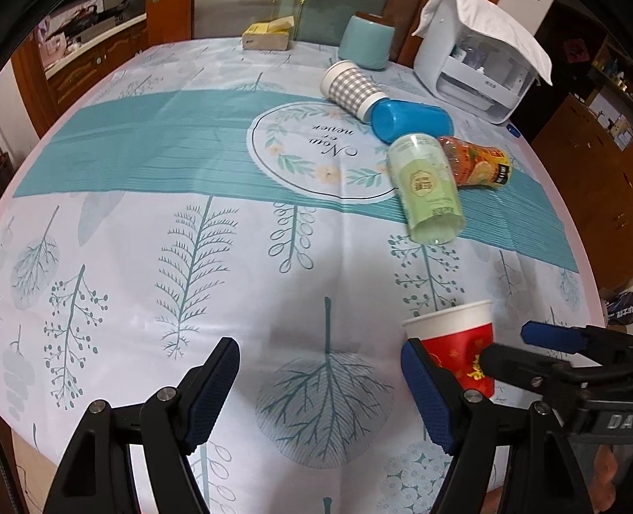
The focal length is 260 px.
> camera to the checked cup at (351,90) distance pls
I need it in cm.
30.0cm or so.
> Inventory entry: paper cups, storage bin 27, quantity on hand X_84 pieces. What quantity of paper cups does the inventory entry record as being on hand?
The inventory entry records X_84 pieces on hand.
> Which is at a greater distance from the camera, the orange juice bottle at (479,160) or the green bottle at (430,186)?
Looks like the orange juice bottle.
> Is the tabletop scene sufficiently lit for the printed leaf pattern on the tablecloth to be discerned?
Yes, the scene is lit well enough for the leaf pattern to be seen clearly.
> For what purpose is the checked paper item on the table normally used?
Holding drinks
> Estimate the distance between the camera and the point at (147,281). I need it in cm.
I'd estimate 17.8cm.
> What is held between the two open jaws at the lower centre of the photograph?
Nothing
